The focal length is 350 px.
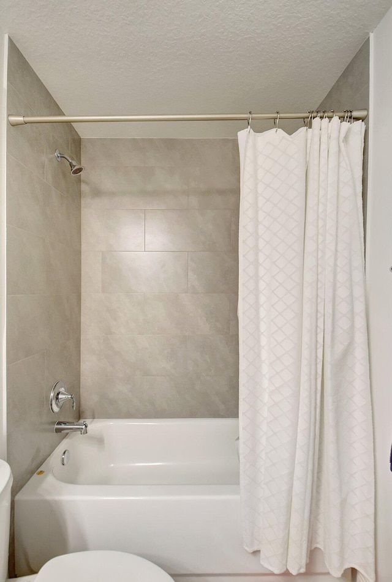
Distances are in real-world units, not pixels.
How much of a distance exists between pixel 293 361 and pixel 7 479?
41.4 inches

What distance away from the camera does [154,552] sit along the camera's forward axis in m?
1.44

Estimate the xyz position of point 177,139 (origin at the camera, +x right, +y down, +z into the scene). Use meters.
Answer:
(-0.13, -1.05, 2.42)

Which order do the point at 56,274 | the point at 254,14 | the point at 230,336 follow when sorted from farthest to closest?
the point at 230,336
the point at 56,274
the point at 254,14

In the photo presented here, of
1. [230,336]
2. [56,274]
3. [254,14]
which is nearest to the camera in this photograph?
[254,14]

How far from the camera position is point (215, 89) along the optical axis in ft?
5.92

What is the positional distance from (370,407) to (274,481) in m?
0.47

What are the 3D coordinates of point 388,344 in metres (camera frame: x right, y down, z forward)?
(0.70, 0.19, 1.26)

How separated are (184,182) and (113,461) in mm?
1943

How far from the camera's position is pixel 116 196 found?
7.92 feet

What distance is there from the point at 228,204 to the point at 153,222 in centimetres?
54

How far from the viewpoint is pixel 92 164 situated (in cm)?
242

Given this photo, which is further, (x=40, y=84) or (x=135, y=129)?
(x=135, y=129)

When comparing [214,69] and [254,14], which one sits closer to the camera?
[254,14]

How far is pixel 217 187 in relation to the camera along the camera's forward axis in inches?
95.5

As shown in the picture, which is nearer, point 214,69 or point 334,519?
point 334,519

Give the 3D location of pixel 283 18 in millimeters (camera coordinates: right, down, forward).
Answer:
(329, -1023, 1308)

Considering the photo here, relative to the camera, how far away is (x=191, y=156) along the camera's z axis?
2.41 m

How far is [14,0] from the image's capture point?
4.06 ft

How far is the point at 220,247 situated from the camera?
2428 millimetres

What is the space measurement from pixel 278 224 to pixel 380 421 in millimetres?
838

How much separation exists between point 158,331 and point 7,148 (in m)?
1.42

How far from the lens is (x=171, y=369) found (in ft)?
7.95
